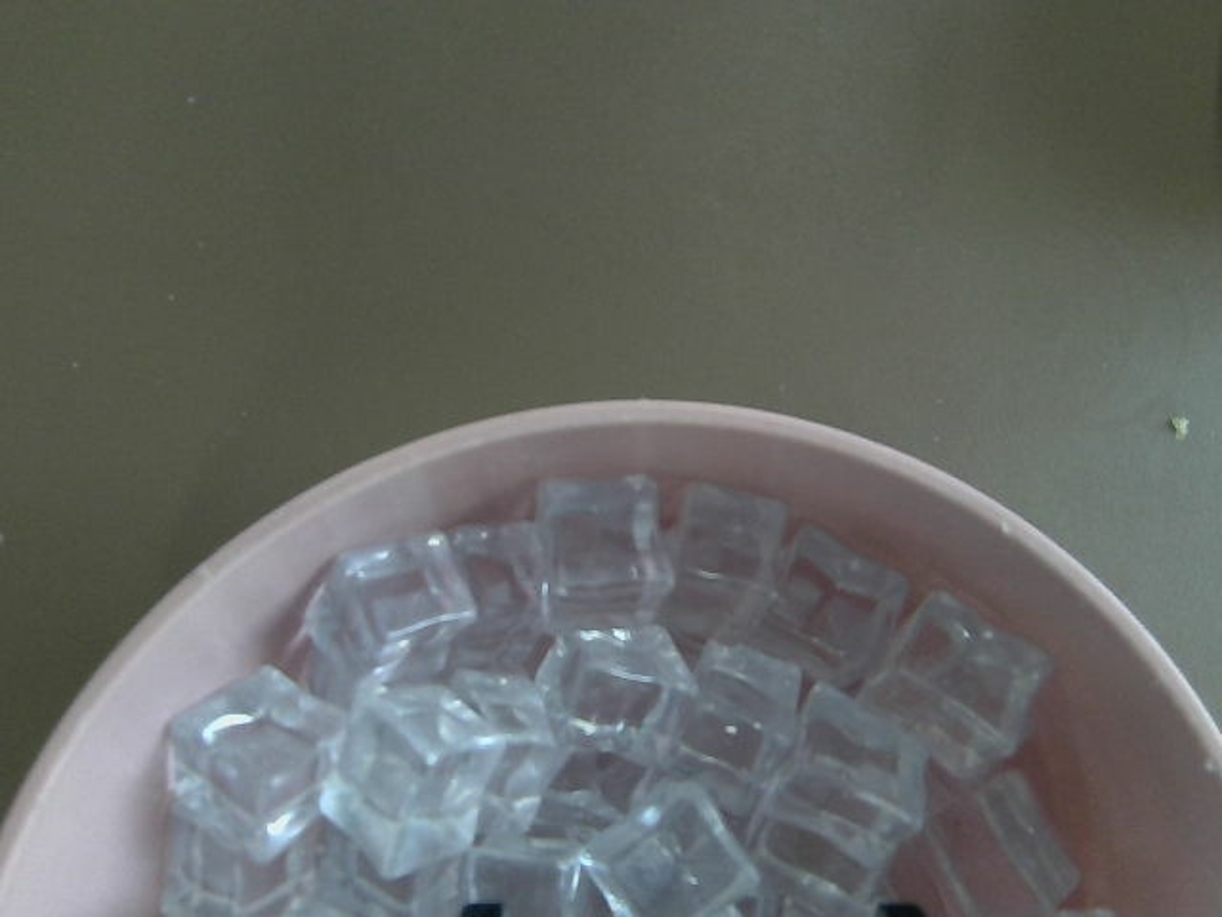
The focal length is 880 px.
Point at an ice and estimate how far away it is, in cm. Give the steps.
Position in the image: (252, 749)
Opposite edges: (182, 712), (317, 800)
Apparent span = sqrt((317 - 182)**2 + (800 - 712)**2) = 161 px
Real span ~ 2.7 cm
Depth = focal length * real span / apparent span = 880 * 2.7 / 161 = 14.8 cm
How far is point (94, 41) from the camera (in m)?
0.236
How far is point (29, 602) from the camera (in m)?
0.223
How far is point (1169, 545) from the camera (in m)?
0.240
